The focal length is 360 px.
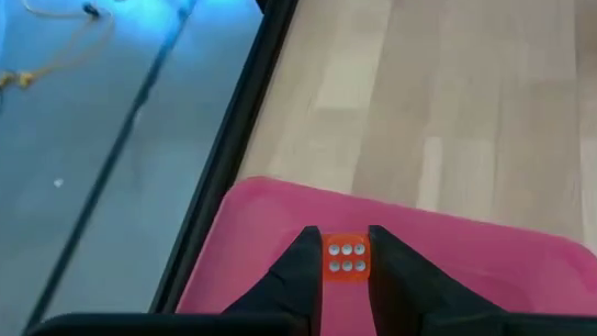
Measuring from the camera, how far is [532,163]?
0.240 metres

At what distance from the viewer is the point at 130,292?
4.294 ft

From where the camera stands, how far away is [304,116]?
12.58 inches

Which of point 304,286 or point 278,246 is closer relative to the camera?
point 304,286

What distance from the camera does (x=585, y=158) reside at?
230 millimetres

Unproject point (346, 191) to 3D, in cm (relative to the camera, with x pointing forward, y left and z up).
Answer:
(27.4, -3.7, -1.8)

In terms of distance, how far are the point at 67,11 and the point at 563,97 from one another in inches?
117.95

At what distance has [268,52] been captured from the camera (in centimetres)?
35.1

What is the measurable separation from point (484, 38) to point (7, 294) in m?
1.945

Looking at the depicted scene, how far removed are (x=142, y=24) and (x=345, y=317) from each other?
2280 mm

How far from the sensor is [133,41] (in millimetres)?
2039

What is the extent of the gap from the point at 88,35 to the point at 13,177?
3.170 feet

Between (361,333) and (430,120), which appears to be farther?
(430,120)

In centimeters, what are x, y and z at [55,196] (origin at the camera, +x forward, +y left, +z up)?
(166.6, 114.2, -13.2)

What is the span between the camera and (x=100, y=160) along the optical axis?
167.6 cm

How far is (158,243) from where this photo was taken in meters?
1.367

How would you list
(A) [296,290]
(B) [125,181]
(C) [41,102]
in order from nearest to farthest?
(A) [296,290] → (B) [125,181] → (C) [41,102]

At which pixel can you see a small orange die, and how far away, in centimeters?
[346, 257], 9.4 centimeters
